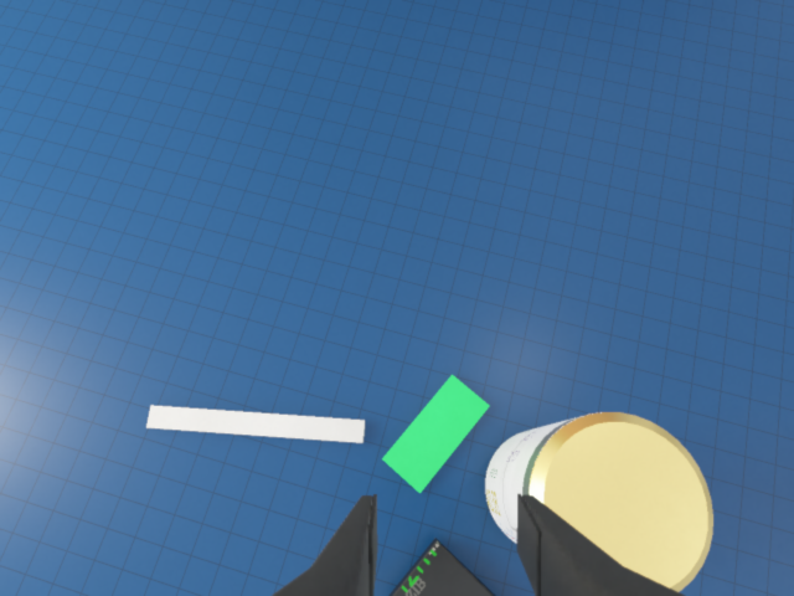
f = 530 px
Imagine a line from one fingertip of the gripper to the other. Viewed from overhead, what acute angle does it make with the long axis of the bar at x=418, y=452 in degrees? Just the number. 49
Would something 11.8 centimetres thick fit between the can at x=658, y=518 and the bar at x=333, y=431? no
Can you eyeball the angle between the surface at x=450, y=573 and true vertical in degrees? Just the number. 90
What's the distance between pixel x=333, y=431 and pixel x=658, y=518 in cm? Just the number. 18.1
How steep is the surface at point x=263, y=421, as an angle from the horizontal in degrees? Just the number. 0
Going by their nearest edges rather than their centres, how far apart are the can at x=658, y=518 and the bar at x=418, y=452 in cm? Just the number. 1.9
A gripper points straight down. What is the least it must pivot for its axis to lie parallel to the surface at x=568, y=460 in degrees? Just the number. 90
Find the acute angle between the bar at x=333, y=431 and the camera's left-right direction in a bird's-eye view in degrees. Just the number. 4
